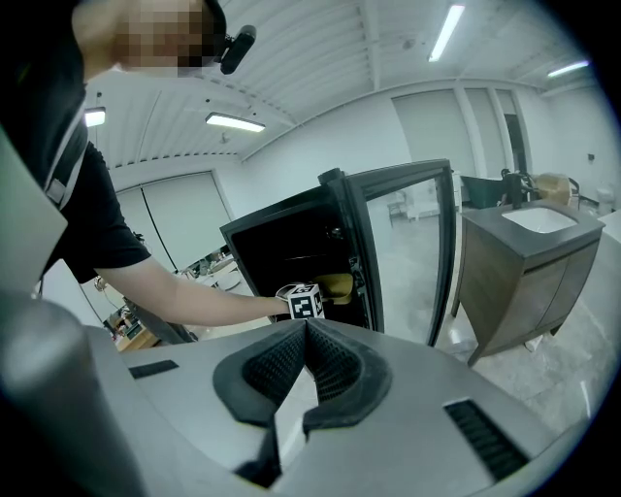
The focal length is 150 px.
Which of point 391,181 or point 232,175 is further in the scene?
point 232,175

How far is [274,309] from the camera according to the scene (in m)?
0.355

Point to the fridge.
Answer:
(292, 248)

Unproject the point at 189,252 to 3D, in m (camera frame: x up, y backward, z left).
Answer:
(-0.160, -2.677, 2.588)

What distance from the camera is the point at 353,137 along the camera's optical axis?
113.99 inches

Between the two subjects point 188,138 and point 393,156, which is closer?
point 188,138

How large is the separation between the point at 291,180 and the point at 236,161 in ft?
5.847

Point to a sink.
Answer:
(529, 256)

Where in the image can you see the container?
(337, 284)

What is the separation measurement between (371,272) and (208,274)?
3.348m

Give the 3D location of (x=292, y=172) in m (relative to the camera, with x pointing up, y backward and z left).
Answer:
(1.964, -3.697, 0.448)

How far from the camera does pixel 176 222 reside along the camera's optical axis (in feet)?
8.041

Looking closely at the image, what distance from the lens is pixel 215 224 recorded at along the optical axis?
128.51 inches

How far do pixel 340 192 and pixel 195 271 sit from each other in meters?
3.698

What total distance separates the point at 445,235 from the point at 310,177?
3.710 m

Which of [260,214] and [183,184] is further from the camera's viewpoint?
[183,184]

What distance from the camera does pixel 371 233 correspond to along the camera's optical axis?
0.674 ft

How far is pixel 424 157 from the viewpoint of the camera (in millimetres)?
2598

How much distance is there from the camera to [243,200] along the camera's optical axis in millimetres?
3897

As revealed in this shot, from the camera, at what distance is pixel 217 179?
10.712 ft
